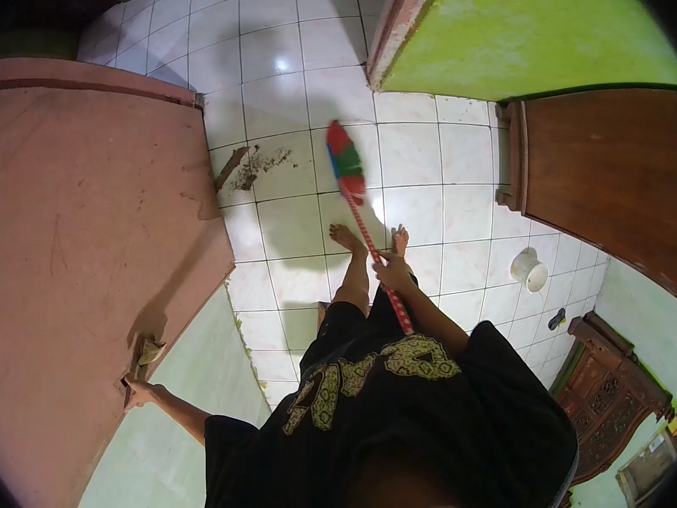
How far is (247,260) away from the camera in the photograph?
127.8 centimetres

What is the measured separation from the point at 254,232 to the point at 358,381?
1073mm

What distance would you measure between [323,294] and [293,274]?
0.615 feet

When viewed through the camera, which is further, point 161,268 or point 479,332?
point 161,268

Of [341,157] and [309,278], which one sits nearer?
[341,157]

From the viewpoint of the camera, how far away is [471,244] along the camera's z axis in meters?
1.256

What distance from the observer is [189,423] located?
36.1 centimetres

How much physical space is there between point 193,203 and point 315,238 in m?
0.584

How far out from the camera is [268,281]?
1321 mm

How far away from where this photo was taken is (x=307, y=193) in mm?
1146

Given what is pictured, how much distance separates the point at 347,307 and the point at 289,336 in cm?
82.1

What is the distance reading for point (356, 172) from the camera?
1.117 m

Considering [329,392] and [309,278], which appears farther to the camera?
[309,278]

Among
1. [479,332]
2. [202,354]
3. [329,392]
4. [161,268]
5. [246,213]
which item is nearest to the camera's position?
[329,392]

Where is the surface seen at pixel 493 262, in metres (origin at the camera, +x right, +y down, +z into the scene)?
(0.874, 0.049, 1.280)

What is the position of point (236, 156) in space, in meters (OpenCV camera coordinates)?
(-0.471, -0.452, 1.076)

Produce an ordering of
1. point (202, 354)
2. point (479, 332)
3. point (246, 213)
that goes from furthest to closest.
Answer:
point (246, 213), point (202, 354), point (479, 332)

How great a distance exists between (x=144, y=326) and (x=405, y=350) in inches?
25.74

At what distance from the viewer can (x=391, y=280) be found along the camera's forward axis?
52.8cm

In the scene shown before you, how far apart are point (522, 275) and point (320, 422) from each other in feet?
4.691

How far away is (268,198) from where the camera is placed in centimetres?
116.7

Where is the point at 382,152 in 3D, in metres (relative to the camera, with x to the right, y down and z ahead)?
(0.196, -0.450, 1.088)

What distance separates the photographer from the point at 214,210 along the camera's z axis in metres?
1.056
